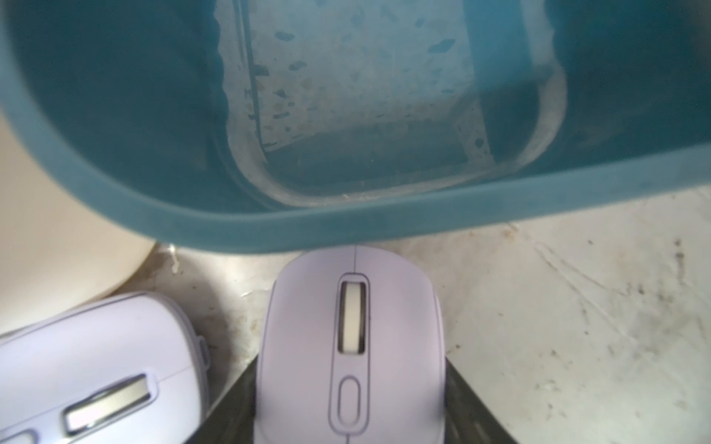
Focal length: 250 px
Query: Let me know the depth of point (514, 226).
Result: 0.102 meters
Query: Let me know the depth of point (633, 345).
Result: 0.097 meters
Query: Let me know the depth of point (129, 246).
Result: 0.103 meters
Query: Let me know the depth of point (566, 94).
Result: 0.100 meters
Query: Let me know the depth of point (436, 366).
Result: 0.067 meters
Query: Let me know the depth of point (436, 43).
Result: 0.106 meters
